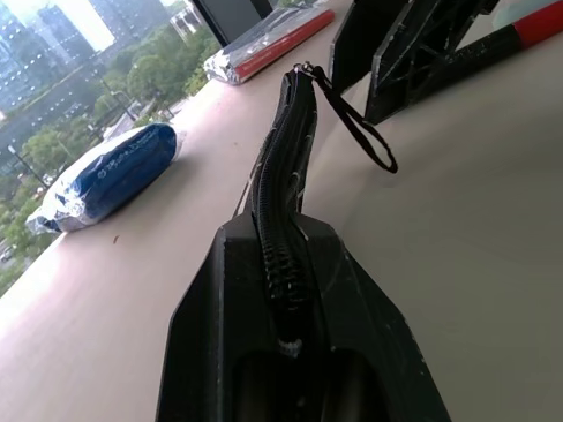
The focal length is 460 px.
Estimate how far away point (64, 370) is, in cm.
29.9
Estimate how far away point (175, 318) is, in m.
0.066
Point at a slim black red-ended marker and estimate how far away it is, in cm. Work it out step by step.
Position in the image: (531, 30)
Edge pixels: (490, 33), (502, 59)
Apparent size = √((502 - 490)² + (59 - 33)²) = 29 px
Physical size ≈ 1.8 cm
Depth = focal length × physical size / apparent size = 460 × 1.8 / 29 = 28.6 cm
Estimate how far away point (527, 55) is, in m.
0.271
